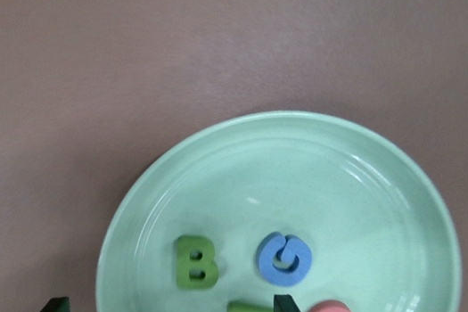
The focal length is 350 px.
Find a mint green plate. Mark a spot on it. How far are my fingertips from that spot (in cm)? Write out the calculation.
Where the fingertips would meet: at (171, 301), depth ~ 16.4 cm
Mint green plate: at (318, 178), depth ~ 19.9 cm
Ahead = object depth - fingertip depth = 19.9 - 16.4 = 3.5 cm
Right of the fingertips ~ 8.2 cm
Down from the fingertips ~ -5.8 cm
Total distance = sqrt(ahead**2 + right**2 + down**2) = sqrt(3.5**2 + 8.2**2 + (-5.8)**2) = 10.6 cm
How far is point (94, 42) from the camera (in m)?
0.19
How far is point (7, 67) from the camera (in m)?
0.19
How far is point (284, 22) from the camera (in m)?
0.19
